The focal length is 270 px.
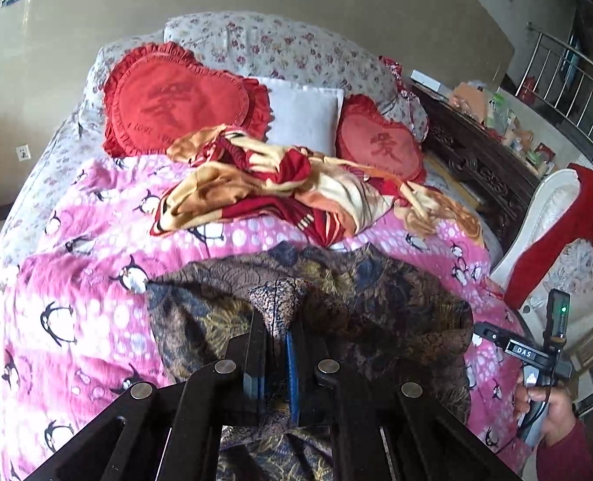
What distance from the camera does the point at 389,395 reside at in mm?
72

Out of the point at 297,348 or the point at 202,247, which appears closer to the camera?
the point at 297,348

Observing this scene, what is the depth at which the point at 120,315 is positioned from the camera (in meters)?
0.24

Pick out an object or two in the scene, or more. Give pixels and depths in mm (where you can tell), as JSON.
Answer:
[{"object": "pink penguin-print blanket", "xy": [71, 297], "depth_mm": 220}, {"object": "white square pillow", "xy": [303, 113], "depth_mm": 720}, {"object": "bed", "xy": [36, 192]}, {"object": "dark carved wooden sideboard", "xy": [478, 170], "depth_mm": 1063}]

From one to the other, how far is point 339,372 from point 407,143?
40.48 inches

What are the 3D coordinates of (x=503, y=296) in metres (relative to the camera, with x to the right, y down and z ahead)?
(0.647, 0.163, 0.640)

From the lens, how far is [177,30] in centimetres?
55.8

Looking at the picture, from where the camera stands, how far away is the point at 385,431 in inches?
2.46

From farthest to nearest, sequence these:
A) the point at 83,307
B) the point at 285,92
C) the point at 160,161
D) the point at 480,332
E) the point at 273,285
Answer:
the point at 285,92 → the point at 160,161 → the point at 480,332 → the point at 83,307 → the point at 273,285

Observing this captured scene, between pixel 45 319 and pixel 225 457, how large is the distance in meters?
0.25

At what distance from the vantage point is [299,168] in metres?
0.41

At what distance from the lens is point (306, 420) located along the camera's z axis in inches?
2.72

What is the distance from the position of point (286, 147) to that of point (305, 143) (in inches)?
13.91

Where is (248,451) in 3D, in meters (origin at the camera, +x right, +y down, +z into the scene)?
(-0.043, 0.210, 0.205)

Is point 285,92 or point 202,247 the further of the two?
point 285,92

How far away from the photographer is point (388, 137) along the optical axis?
0.90 metres

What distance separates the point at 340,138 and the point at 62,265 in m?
0.86

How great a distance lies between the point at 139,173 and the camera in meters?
0.47
